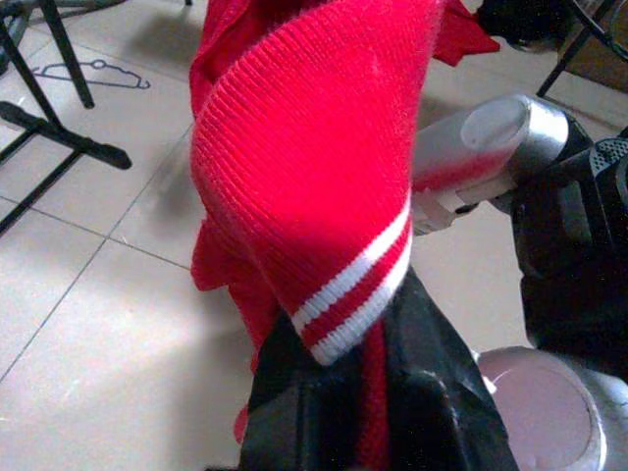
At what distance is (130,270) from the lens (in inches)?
34.27

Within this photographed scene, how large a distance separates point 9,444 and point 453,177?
84.0cm

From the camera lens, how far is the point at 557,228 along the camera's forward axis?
26.5cm

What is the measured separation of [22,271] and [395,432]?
39.41 inches

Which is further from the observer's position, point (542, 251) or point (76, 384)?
point (76, 384)

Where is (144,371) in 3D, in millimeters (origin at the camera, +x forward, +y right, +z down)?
(776, -345, 266)

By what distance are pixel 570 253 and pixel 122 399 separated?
78.4 centimetres

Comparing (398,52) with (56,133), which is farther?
(56,133)

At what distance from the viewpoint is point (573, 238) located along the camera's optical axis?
25.3cm

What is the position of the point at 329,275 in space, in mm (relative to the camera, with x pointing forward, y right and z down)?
(56, 1, 5)

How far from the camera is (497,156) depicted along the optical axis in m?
0.309

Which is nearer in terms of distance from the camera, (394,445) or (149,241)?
(394,445)

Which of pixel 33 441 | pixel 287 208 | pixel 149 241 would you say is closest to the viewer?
pixel 287 208

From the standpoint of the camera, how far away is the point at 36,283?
823 mm

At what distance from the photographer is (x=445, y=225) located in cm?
39.0

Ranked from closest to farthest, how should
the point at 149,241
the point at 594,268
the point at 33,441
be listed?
the point at 594,268, the point at 33,441, the point at 149,241

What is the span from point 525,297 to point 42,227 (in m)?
0.976

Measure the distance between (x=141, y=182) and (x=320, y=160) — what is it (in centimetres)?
103.6

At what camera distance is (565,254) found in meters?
0.258

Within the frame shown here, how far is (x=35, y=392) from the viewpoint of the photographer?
72.3 centimetres

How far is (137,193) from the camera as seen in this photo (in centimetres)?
96.7

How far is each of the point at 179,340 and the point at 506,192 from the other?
27.80 inches

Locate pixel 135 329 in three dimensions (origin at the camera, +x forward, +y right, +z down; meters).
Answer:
(0.814, -0.379, 0.192)
